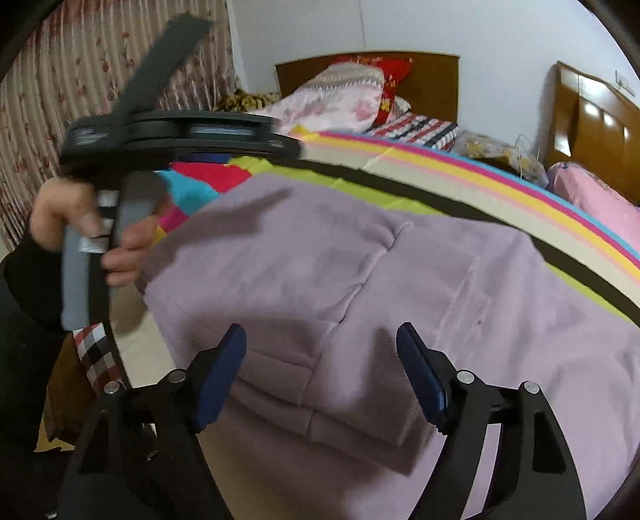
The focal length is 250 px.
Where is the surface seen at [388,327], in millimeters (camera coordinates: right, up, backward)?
(39, -37, -139)

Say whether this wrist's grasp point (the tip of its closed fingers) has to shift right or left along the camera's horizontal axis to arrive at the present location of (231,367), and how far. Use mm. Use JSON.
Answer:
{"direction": "left", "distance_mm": 38}

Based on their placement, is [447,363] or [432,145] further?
[432,145]

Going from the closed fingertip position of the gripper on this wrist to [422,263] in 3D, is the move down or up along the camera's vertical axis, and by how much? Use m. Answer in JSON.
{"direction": "up", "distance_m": 0.038}

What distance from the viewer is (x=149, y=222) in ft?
0.449

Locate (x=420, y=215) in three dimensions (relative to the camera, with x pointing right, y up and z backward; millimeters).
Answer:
(93, 47, -218)

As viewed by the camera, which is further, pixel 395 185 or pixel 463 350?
pixel 395 185

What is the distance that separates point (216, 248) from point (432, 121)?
146.1 centimetres

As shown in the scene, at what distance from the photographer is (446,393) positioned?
0.065m

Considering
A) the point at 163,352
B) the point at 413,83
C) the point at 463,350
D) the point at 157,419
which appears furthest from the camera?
the point at 413,83

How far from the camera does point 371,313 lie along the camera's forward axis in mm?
146

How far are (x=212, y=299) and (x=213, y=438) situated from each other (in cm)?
10.0

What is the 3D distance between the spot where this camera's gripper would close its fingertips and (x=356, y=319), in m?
0.025

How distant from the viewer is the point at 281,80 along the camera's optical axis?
1639mm

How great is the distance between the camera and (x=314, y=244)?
191 millimetres

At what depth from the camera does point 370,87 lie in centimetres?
97.8

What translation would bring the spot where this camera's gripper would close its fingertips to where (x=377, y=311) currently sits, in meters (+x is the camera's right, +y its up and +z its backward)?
(0.032, 0.008, -0.017)

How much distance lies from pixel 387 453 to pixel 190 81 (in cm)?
233.1

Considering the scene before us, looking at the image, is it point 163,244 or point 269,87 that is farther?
point 269,87

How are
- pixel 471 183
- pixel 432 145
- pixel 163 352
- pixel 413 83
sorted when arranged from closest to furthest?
pixel 163 352 → pixel 471 183 → pixel 432 145 → pixel 413 83

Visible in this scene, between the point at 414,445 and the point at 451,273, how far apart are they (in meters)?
0.110

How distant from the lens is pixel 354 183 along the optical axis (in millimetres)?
315

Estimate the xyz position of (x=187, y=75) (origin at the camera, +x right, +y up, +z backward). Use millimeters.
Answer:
(-1091, 1534, -1332)

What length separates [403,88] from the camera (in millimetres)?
1182

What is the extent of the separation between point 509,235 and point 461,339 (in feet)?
0.408

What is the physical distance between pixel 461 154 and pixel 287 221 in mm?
1098

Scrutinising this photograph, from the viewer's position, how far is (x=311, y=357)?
0.136 m
